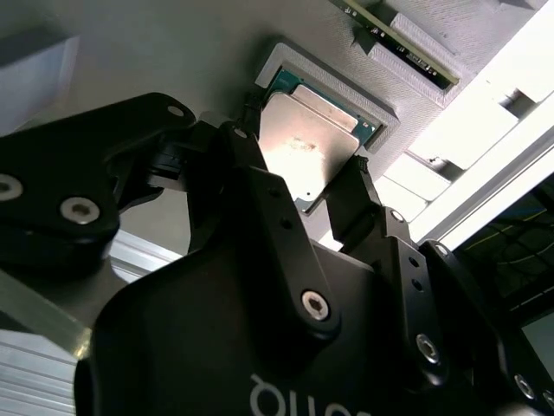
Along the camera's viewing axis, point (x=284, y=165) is 14.8 cm out.
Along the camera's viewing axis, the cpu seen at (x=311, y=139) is 14.0 cm out.
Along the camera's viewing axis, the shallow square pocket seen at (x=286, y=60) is 12.4 cm out.
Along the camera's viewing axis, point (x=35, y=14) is 12.9 cm out.
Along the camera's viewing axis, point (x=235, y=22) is 12.8 cm out.
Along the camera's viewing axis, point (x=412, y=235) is 19.7 cm out.
